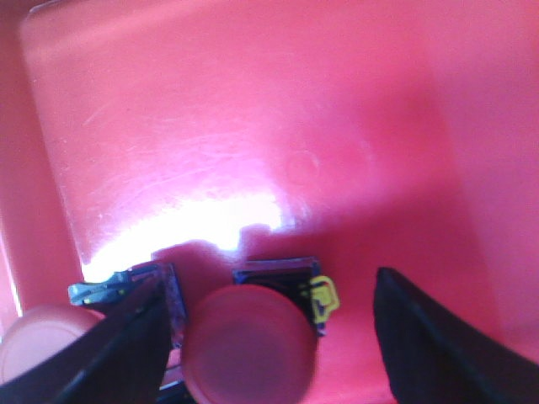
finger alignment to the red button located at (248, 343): 0.8 cm to the left, 0.6 cm down.
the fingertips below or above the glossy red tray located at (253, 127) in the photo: Below.
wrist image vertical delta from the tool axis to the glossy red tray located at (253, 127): 3.2 cm up.
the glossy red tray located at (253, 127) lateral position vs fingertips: 1.0 cm to the left.
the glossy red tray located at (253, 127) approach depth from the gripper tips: 8.9 cm.
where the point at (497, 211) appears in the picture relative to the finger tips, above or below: Above.
